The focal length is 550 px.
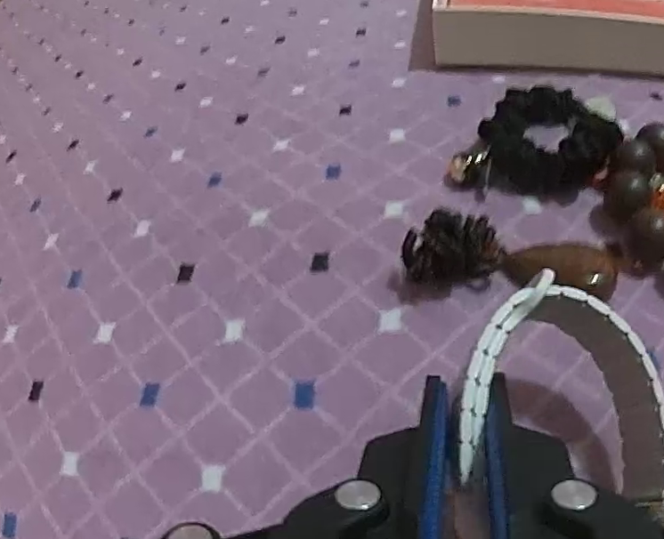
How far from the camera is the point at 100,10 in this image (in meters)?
0.484

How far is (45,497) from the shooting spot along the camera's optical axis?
155mm

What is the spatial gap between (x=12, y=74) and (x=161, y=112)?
244mm

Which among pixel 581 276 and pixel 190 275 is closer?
pixel 581 276

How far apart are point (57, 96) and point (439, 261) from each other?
1.051 feet

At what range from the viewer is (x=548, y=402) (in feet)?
0.484

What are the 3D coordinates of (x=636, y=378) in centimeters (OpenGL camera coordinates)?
(7.7, -2.9, -12.3)

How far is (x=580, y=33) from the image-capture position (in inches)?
9.64

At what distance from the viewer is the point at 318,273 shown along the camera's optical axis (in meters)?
0.193

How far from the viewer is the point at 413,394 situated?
158mm

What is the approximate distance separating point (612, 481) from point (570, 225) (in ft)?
0.327

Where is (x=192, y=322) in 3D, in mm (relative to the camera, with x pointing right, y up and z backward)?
(-50, -19, -189)

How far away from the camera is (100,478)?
0.157m

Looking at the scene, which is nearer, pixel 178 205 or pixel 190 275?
pixel 190 275

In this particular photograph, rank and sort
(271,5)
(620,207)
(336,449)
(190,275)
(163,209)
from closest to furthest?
1. (336,449)
2. (620,207)
3. (190,275)
4. (163,209)
5. (271,5)

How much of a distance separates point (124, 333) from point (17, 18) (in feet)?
1.957

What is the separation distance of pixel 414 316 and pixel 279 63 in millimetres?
204

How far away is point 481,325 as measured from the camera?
170 mm

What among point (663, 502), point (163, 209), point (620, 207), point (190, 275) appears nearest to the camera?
point (663, 502)

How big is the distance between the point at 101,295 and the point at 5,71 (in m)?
0.365

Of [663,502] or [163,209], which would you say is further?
[163,209]

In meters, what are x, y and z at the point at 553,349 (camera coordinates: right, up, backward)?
(0.068, -0.026, -0.159)

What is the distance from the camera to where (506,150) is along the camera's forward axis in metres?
0.200
